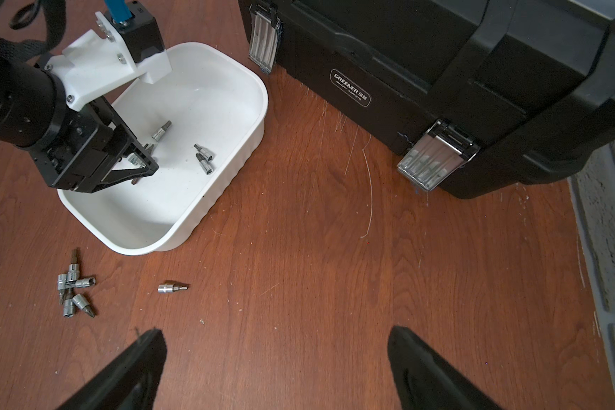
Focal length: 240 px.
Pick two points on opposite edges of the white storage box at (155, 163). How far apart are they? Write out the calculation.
Physical size ~ 24.6 cm
Endpoints: (99, 239), (233, 60)
Size in the image = sqrt((233 - 99)**2 + (239 - 60)**2) = 224 px
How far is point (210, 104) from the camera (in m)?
0.355
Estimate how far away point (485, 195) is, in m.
0.301
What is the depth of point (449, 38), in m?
0.180
